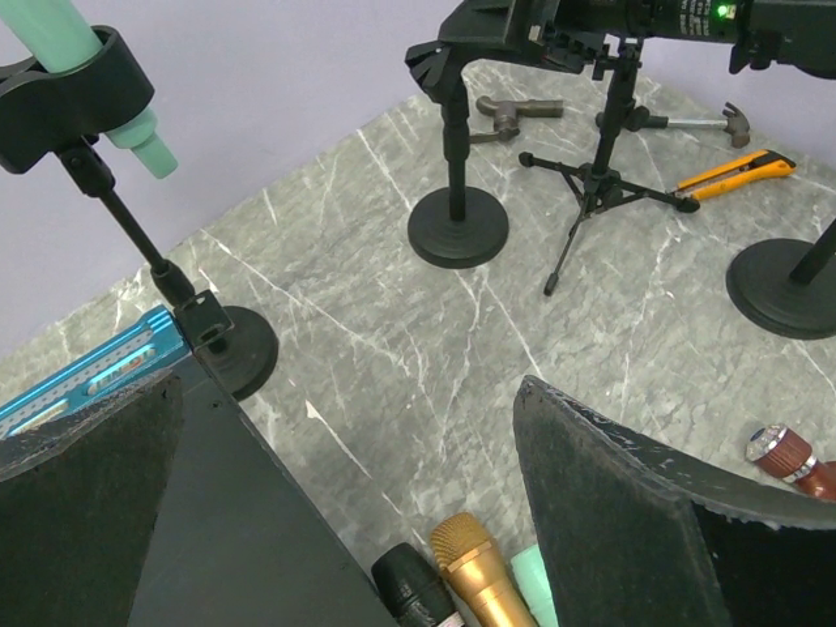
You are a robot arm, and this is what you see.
<question>Hit the black stand fitting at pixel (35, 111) from its right side, as seen in the image: would it move toward the picture's middle?
a: no
b: yes</question>
<answer>a</answer>
<question>If the gripper drifted off the black stand fitting and ended up over the microphone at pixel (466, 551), which way did it drift, left or right?
a: right
b: left</question>
<answer>a</answer>
<question>To approach the microphone from its side facing away from the gripper, should you come in from the left or right, in the camera's view?
a: right
b: left</question>
<answer>a</answer>
<question>Scanning the photo from top to bottom, which of the black stand fitting or the microphone would you reach last?
a: the microphone
b: the black stand fitting</question>
<answer>a</answer>
